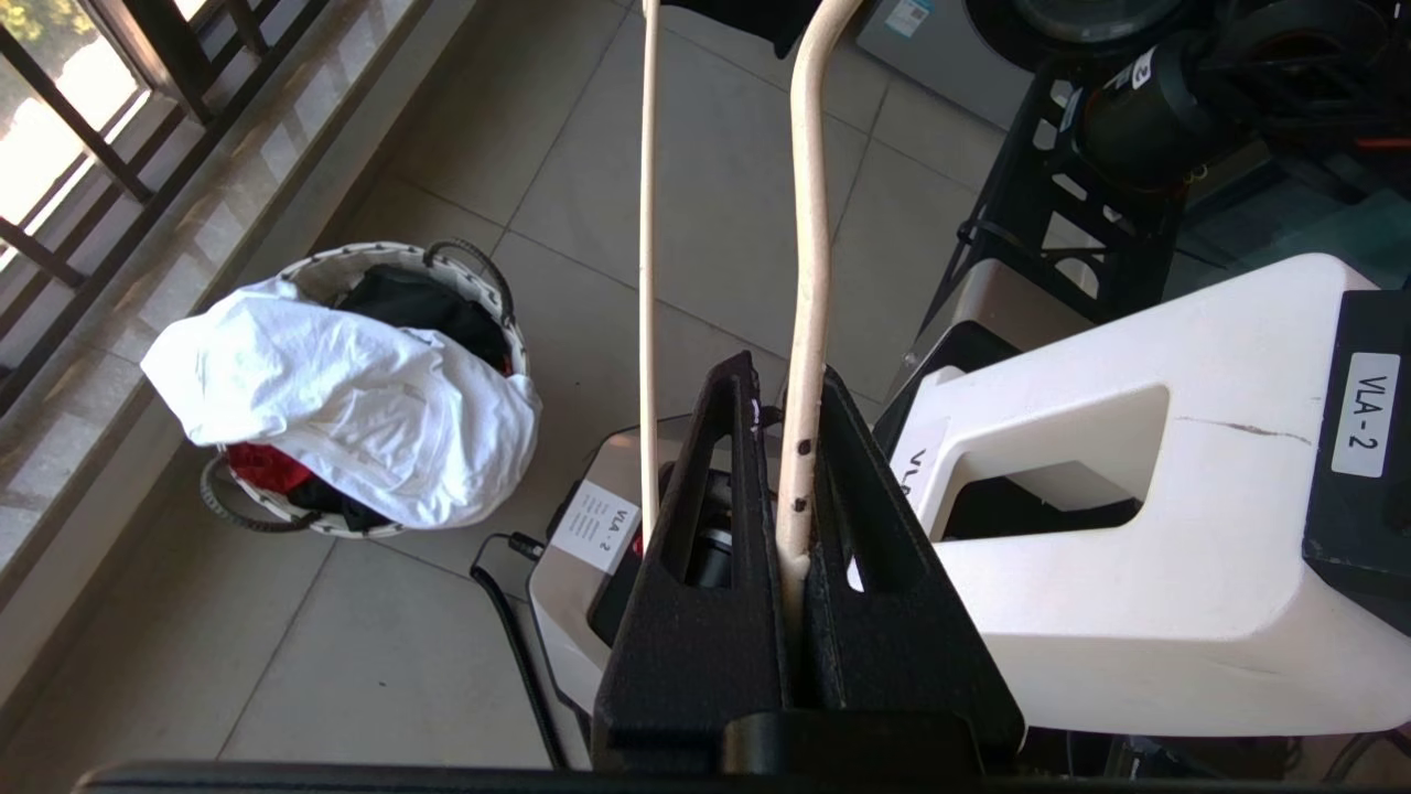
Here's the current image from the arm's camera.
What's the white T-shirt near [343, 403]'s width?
Somewhere near 191 millimeters.
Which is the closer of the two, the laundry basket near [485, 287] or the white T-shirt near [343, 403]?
The nearer one is the white T-shirt.
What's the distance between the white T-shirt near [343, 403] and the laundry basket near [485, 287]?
They're about 231 millimeters apart.
